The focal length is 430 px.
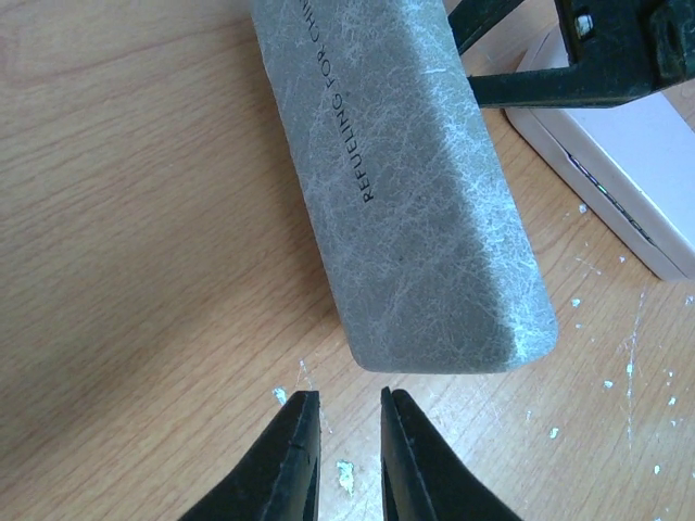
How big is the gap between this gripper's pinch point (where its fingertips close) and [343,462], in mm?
71

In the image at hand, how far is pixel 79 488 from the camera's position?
0.120 metres

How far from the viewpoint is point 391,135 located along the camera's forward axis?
10.0 cm

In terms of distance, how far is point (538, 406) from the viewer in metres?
0.199

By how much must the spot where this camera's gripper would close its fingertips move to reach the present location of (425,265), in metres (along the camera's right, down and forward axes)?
(0.017, -0.034, 0.003)

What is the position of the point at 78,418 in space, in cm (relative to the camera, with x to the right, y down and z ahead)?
(-7.7, 4.6, 12.3)

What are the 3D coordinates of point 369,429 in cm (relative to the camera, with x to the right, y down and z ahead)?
(1.0, 6.4, 16.1)

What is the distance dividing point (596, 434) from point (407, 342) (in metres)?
0.167

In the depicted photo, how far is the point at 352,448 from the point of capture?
15.7 centimetres

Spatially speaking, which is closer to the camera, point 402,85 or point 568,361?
point 402,85

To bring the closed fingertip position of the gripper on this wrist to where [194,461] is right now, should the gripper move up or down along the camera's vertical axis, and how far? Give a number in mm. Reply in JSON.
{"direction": "down", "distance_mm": 29}

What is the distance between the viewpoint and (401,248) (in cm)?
10.3

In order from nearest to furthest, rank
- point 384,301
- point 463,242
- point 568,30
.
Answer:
point 463,242 < point 384,301 < point 568,30

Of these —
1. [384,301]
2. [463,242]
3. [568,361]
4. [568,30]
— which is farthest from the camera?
[568,361]

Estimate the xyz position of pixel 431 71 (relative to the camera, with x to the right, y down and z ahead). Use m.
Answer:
(0.019, -0.041, 0.092)

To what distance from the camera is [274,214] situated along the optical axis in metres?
0.160

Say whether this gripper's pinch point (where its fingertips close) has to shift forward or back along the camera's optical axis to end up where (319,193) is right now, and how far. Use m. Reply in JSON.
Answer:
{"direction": "forward", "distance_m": 0.033}

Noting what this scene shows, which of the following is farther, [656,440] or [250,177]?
[656,440]

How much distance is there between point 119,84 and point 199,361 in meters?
0.098

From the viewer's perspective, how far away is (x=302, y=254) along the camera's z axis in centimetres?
16.2

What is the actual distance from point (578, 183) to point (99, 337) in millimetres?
235

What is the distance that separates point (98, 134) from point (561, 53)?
0.205 meters

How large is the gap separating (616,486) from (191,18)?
0.941 feet

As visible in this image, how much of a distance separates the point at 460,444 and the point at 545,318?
0.360 feet

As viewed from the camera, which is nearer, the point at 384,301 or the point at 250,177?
the point at 384,301

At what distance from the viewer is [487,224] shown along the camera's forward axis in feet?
0.286

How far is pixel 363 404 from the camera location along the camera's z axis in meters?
0.162
